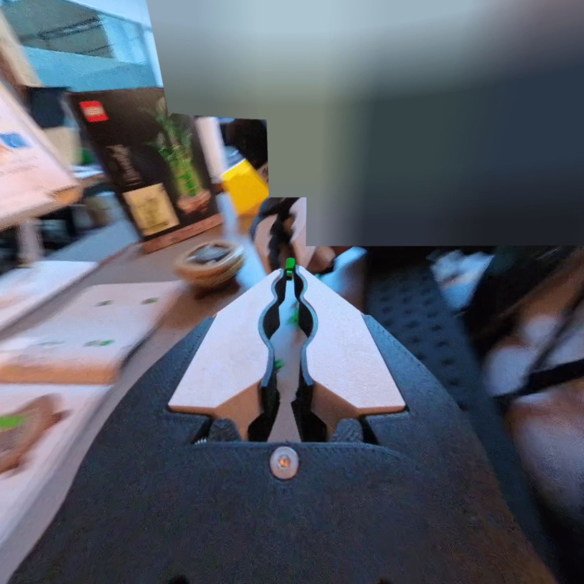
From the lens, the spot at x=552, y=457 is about 19.3 cm away.
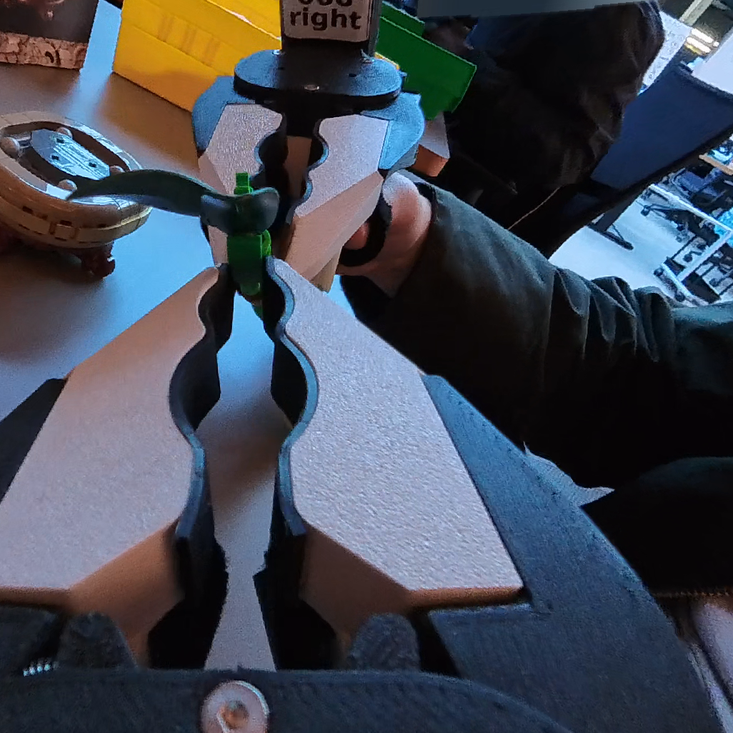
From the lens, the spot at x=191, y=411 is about 9.7 cm away.
